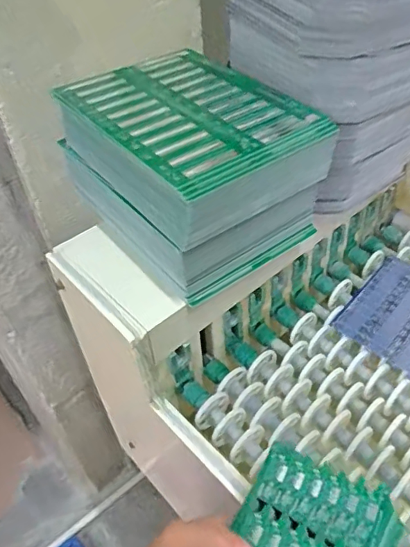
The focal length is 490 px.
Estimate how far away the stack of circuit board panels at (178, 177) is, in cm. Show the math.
Endpoints: (68, 83), (200, 303)
Physical span ≈ 25.1 cm
Apparent span = sqrt((200 - 68)^2 + (303 - 83)^2) = 257 px
Distance from the camera = focal length * physical span / apparent span = 490 * 25.1 / 257 = 47.9 cm
